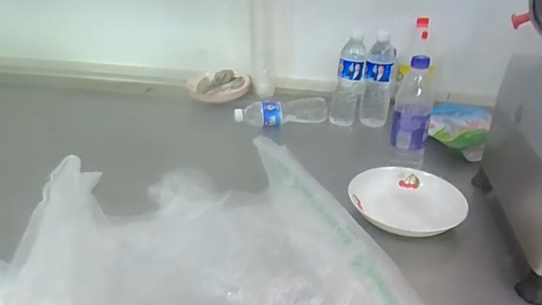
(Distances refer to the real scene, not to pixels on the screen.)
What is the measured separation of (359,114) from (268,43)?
0.315 metres

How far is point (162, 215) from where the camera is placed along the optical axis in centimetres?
62.2

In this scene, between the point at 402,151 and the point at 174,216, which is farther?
the point at 402,151

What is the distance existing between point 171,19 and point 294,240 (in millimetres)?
906

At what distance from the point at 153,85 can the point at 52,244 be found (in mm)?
755

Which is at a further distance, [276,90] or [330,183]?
[276,90]

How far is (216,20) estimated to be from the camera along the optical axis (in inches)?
46.59

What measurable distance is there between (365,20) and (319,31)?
0.440 ft

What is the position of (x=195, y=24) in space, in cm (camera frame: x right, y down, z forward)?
(-22.7, -38.4, 120.3)

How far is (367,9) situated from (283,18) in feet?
0.778

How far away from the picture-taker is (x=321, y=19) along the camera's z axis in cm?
114.7

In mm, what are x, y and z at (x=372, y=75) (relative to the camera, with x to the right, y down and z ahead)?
(238, -180, 939)

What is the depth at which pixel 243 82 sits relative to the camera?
3.774 ft

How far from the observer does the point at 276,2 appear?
112.4 centimetres

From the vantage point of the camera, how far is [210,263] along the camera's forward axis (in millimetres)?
542

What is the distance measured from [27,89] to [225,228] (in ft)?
3.105

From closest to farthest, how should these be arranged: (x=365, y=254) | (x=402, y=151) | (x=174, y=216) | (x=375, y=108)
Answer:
1. (x=365, y=254)
2. (x=174, y=216)
3. (x=402, y=151)
4. (x=375, y=108)

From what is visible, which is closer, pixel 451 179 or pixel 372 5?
pixel 451 179

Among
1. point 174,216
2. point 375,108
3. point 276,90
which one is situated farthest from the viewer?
point 276,90

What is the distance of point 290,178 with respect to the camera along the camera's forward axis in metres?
0.674

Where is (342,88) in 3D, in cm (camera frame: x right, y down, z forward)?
(17.4, -15.4, 96.7)

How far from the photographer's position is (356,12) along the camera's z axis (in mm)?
1114

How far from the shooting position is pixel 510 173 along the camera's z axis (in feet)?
1.980
